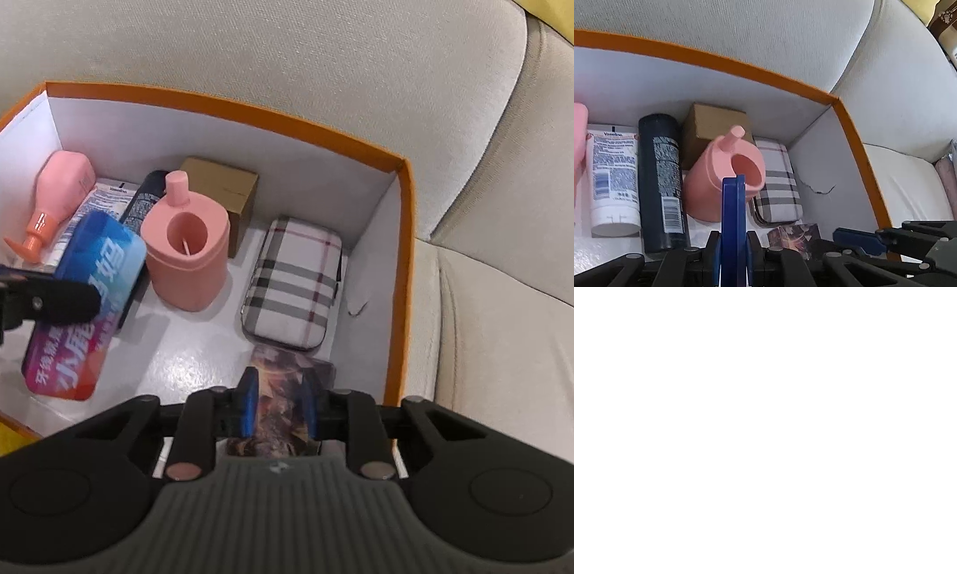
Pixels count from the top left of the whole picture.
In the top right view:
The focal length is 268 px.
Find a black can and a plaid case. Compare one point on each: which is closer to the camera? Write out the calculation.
Black can: pixel (661, 179), depth ~ 21.6 cm
Plaid case: pixel (778, 182), depth ~ 29.5 cm
Comparison: 21.6 < 29.5
Closer: black can
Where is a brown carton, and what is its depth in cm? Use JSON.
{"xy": [715, 126], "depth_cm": 24.0}
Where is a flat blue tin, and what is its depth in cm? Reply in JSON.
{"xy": [733, 239], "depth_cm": 12.9}
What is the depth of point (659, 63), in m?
0.195
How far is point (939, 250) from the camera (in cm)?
12.9
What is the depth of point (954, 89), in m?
0.468
